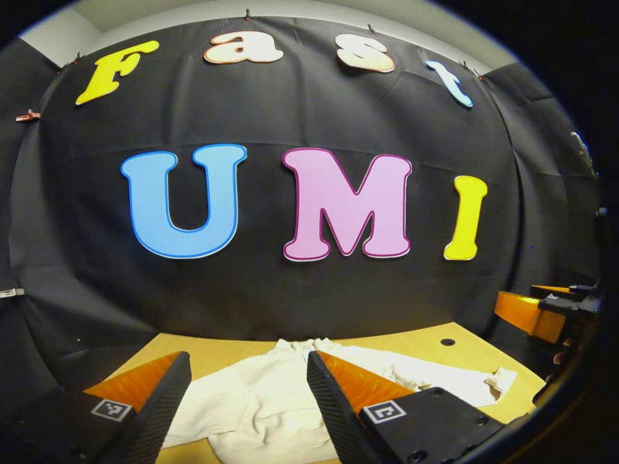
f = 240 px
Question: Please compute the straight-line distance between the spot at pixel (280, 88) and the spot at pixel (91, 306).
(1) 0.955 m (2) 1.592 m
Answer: 1

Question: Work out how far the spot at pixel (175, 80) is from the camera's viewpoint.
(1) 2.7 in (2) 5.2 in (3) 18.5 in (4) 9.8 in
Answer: 3

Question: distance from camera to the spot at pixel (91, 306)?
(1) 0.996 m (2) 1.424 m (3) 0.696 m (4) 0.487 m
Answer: 4

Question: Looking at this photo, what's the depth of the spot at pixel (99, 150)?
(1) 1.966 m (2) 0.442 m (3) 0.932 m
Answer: 2

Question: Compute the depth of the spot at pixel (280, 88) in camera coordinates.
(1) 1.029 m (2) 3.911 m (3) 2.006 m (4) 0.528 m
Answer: 4

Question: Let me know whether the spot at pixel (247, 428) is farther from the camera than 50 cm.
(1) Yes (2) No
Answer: 2

